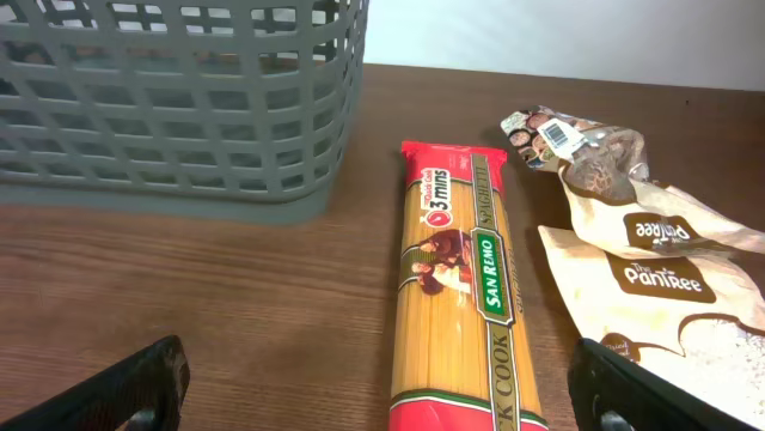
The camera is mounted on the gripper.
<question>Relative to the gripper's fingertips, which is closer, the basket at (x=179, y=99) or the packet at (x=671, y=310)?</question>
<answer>the basket</answer>
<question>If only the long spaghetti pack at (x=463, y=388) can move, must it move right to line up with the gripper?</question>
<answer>no</answer>
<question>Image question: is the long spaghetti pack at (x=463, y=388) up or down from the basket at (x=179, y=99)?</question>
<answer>down</answer>
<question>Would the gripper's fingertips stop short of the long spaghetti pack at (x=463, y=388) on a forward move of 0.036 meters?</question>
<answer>yes</answer>
